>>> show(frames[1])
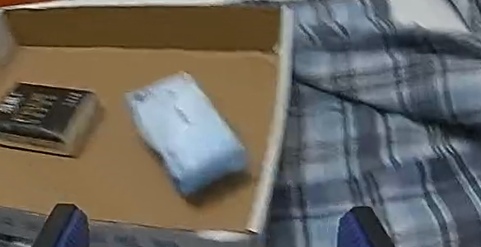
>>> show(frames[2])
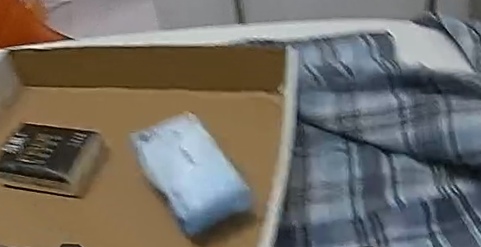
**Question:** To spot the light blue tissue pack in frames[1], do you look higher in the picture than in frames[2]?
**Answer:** Yes.

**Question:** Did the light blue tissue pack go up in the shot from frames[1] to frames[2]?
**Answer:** No.

